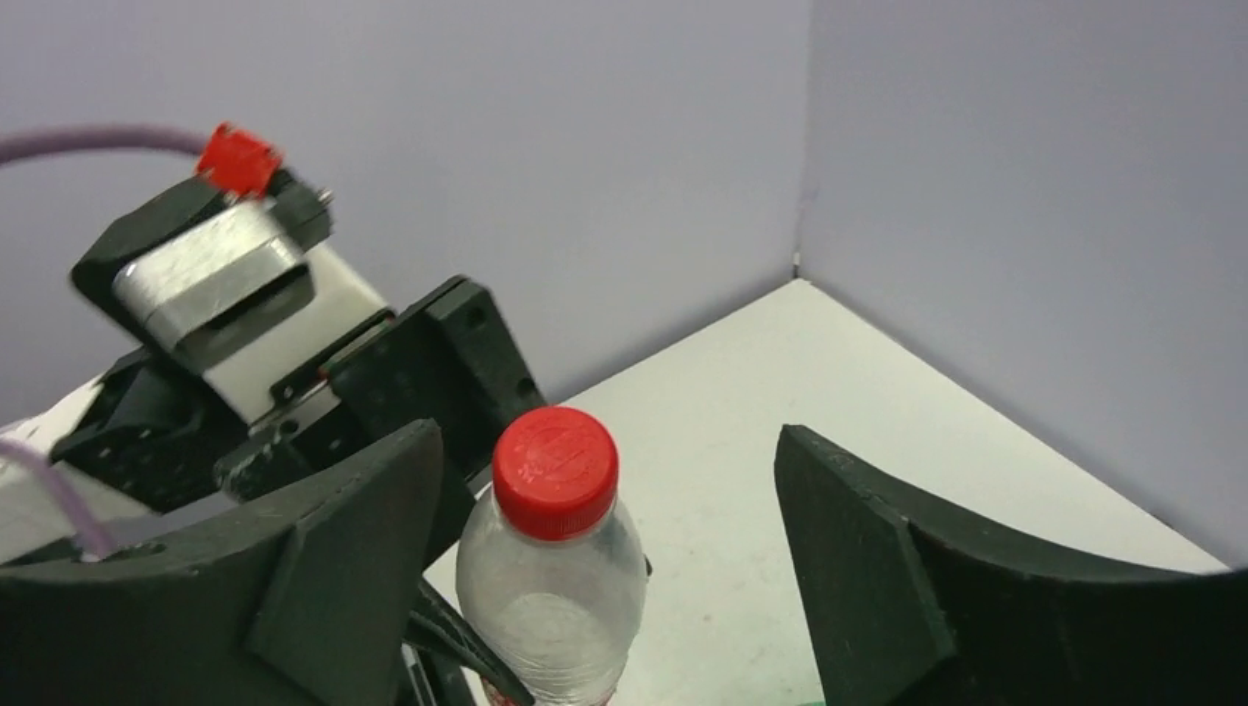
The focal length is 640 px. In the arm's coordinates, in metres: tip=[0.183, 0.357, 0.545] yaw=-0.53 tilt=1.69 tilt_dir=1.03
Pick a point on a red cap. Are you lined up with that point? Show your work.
Red cap: pixel (557, 459)
Where the gripper would land, going straight down: (610, 451)
Offset right in the picture ≈ -0.012 m
Offset up in the picture ≈ -0.003 m
Picture right, in the arm's axes = (cos(yaw), sin(yaw)) = (cos(-0.53), sin(-0.53)) = (0.863, -0.506)
Picture up, in the arm's axes = (-sin(yaw), cos(yaw)) = (0.506, 0.863)
Move = offset right × picture right + offset up × picture up = -0.012 × (0.863, -0.506) + (-0.003) × (0.506, 0.863) = (-0.012, 0.003) m
Target = tip + move = (0.183, 0.357) + (-0.012, 0.003) = (0.171, 0.360) m
Length of the move = √((-0.012)² + 0.003²) = 0.012 m
Lined up (within 0.02 m)? 0.012 < 0.02, so yes
